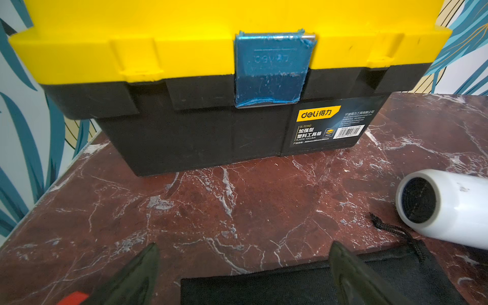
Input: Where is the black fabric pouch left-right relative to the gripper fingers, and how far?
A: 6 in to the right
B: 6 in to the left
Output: A: 6 in to the right
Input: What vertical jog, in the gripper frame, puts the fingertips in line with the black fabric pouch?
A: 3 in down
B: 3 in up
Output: A: 3 in down
